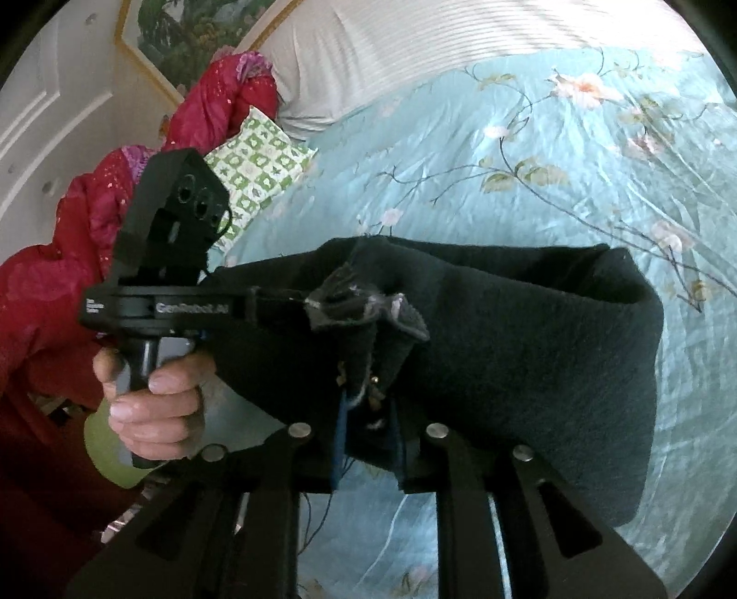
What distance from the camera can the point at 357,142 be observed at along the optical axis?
0.470 m

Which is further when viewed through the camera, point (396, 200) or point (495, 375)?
point (396, 200)

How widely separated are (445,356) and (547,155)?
0.219 meters

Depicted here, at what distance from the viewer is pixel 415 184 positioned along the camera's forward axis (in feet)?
0.913

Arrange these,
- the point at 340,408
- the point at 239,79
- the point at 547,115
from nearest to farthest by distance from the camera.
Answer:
the point at 340,408 < the point at 547,115 < the point at 239,79

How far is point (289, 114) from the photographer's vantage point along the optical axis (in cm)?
62.0

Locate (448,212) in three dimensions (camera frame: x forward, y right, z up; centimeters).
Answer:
(22.3, 7.0, 7.7)

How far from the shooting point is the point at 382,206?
293 millimetres

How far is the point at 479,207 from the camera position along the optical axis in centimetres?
20.4

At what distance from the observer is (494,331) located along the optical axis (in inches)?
3.81

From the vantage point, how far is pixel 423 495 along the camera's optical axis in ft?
0.341

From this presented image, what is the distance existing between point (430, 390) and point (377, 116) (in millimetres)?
539

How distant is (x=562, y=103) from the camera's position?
210 mm

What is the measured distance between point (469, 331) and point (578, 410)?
0.169ft

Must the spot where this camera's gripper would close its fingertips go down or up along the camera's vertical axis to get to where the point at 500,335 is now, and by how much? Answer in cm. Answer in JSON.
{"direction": "up", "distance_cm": 2.5}

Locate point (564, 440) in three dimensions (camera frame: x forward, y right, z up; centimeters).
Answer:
(7.0, 6.7, -4.5)

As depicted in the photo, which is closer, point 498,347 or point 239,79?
point 498,347

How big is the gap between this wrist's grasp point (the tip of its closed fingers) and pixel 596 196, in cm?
19.7

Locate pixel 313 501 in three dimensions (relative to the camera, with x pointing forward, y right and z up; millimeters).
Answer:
(129, -29, -109)

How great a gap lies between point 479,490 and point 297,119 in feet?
2.675

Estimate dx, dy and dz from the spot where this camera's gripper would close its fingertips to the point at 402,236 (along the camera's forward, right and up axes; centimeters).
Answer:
(11.3, 3.1, 9.6)

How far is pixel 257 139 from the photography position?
0.546 metres

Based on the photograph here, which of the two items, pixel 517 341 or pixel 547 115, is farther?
pixel 547 115

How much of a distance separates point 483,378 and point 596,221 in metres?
0.136

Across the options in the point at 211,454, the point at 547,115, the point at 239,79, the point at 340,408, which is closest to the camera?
the point at 211,454

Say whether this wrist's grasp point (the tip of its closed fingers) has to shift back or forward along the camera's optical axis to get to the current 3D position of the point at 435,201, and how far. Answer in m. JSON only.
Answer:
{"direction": "forward", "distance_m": 0.113}

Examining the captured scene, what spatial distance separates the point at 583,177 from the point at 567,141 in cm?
6.8
